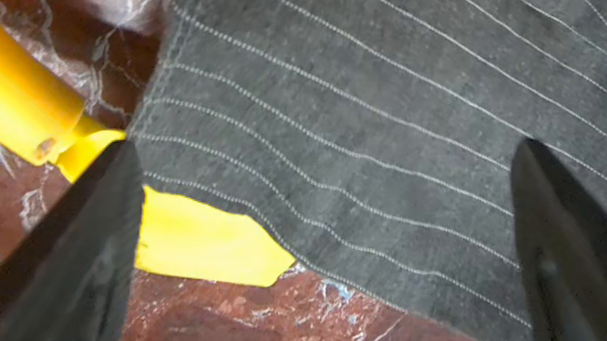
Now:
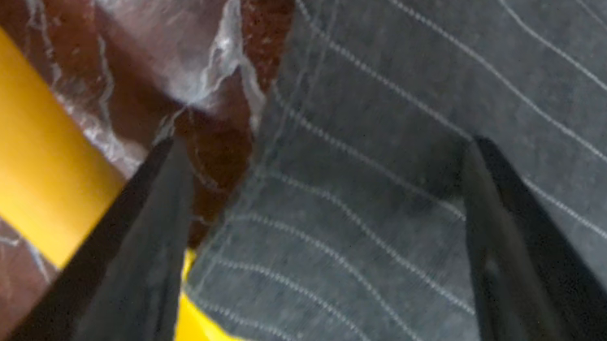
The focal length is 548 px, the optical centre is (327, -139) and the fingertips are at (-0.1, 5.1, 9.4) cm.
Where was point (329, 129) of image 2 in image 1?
[217, 27]
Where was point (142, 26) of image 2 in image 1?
out of view
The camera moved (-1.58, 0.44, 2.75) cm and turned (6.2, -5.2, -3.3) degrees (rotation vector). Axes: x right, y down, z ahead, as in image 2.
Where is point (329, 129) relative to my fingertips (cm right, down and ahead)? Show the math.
Same point in image 1: (217, 27)
Lens distortion: small
Corrected for the turn = (217, 27) rotated by (-6.2, 5.2, 3.3) degrees = (253, 86)
Disparity in x = 253 - 329 = -76 px
Pixels from centre = 253 - 327 = -74 px
Depth = (focal length · move right - pixels from centre · move ahead) / disparity = (548 · (-1.58) - (-74) · 2.75) / (-76) = (-865.84 - (-203.5)) / (-76) = -662.34 / (-76) = 8.7 cm
Right of the camera ≈ 0.0 cm
Down from the camera ≈ 4.0 cm
From the fingertips = (right, down, depth) - fingertips = (0.0, 4.0, 8.7) - (-0.1, 5.1, 9.4) = (0.1, -1.1, -0.7) cm
Is that point where the fingertips would close? maybe
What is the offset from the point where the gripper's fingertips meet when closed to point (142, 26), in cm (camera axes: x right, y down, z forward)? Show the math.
Same point in image 1: out of view, so can't triangulate
Estimated depth ≈ 12.7 cm
Right of the camera ≈ -4.3 cm
Down from the camera ≈ 3.6 cm
From the fingertips = (right, down, depth) - fingertips = (-4.3, 3.6, 12.7) - (-0.1, 5.1, 9.4) = (-4.2, -1.5, 3.3) cm
Is that point where the fingertips would close? no
